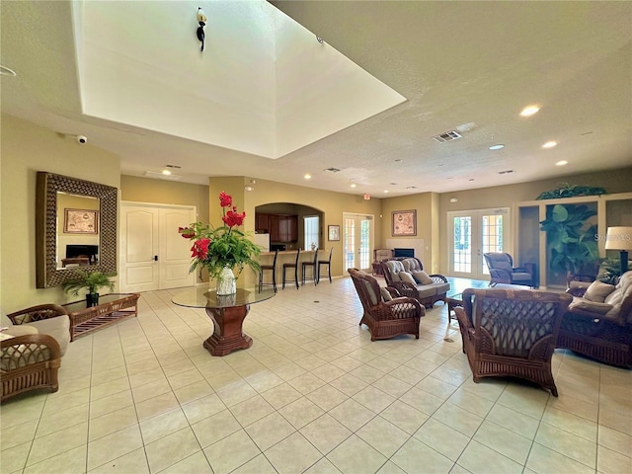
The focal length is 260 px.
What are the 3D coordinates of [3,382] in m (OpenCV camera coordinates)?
(-2.60, 1.21, 2.14)

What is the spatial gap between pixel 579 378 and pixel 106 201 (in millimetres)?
6898

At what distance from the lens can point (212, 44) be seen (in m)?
3.78

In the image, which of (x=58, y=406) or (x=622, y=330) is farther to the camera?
(x=622, y=330)

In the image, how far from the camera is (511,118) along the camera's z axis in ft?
10.7

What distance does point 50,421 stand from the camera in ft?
6.59

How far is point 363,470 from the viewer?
1.57 metres

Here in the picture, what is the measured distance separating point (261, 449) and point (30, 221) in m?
4.17

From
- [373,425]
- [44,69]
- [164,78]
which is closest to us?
[373,425]

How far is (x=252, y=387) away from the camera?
2.45 meters

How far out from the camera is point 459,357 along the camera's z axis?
3.01 meters

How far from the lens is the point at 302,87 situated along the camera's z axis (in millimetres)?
4090

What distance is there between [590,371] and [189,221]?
26.5 feet

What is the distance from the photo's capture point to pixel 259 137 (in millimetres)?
4566

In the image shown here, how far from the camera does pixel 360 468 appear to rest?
1587 mm

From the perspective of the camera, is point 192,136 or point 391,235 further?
point 391,235

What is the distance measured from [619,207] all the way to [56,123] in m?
10.6

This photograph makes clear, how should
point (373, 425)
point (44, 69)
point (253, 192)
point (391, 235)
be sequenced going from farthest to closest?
point (391, 235) > point (253, 192) > point (44, 69) > point (373, 425)

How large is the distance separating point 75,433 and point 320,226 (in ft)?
24.1

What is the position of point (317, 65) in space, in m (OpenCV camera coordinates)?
(0.02, -2.58, 3.86)

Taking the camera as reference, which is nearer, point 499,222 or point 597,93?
point 597,93

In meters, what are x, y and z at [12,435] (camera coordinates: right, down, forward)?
(-2.18, 1.43, 1.84)

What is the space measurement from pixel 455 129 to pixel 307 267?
5.87m
